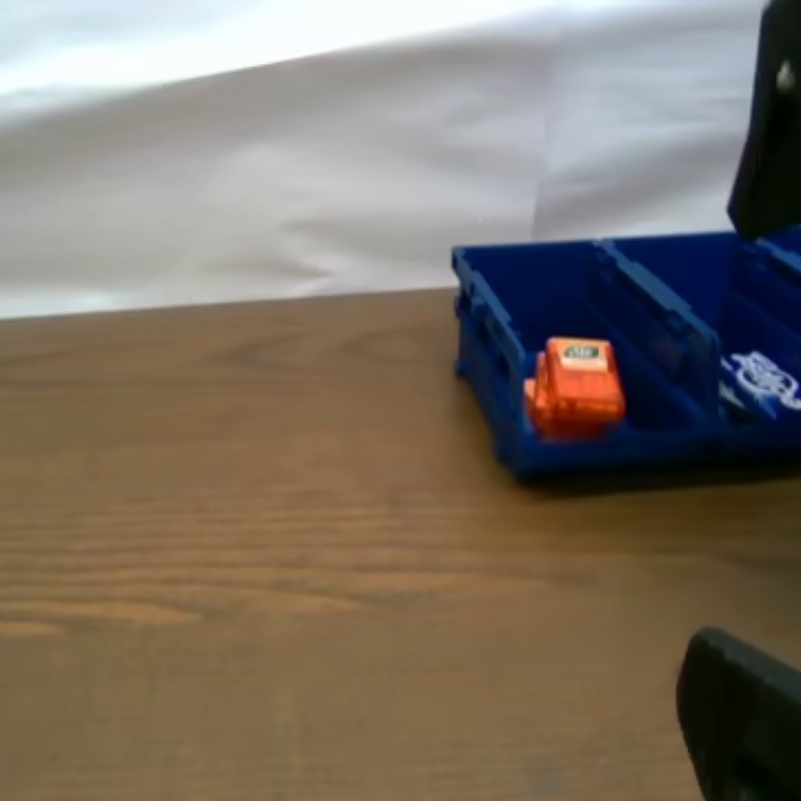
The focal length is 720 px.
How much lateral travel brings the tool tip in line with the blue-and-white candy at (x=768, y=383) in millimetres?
245 right
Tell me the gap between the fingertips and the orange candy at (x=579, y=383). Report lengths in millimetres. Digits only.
336
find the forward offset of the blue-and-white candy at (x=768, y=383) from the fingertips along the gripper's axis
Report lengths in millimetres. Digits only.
327
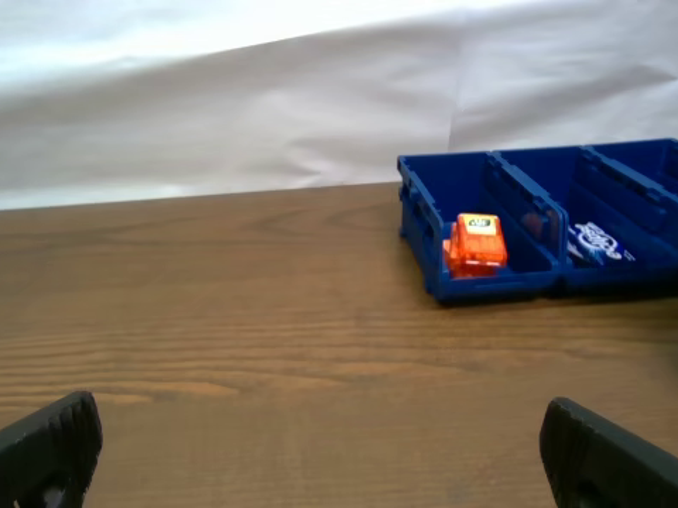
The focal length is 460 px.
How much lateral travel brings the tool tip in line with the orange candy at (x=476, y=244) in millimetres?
124 right
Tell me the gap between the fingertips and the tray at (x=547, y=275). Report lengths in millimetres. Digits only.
330
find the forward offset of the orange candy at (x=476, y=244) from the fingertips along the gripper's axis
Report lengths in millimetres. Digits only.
295
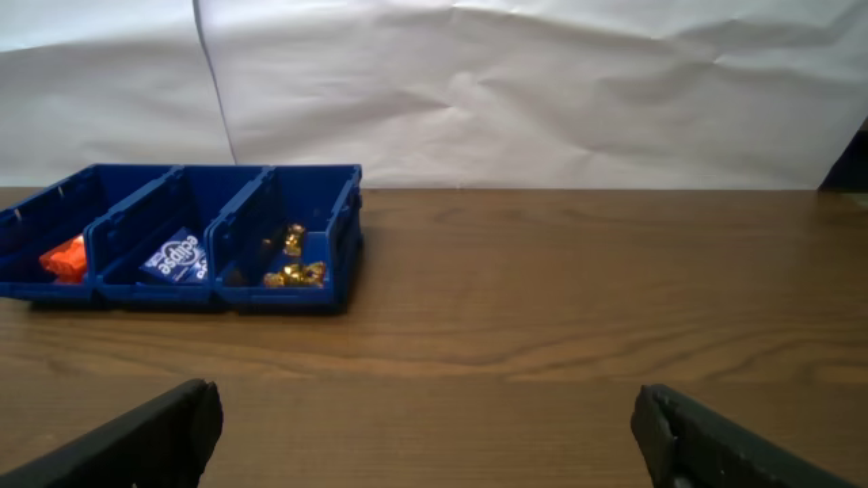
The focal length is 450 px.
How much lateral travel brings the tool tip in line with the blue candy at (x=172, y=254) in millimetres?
248 left
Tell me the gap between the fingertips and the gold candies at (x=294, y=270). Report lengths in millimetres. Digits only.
342
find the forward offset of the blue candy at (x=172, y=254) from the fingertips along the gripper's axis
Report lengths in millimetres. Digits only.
284
